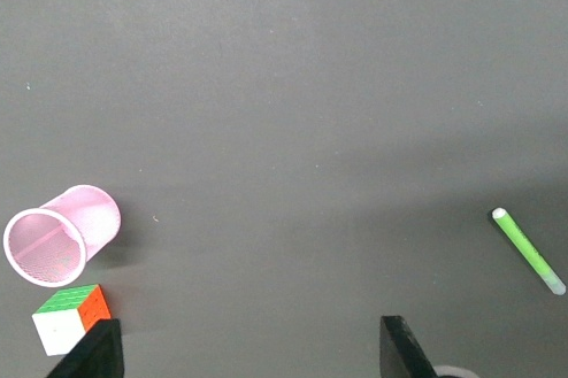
Question: Were the pink cup dragged directly away from the gripper, would it drift right or left in this view?
Answer: left

Question: A caption banner slides in from one edge of the photo. From which edge, bottom or top, must it come to cover the small colored cube @ [74, 310] before the pink cup?
Answer: bottom

Question: Which border of the frame, right or left, lies nearest the pink cup?
Answer: left

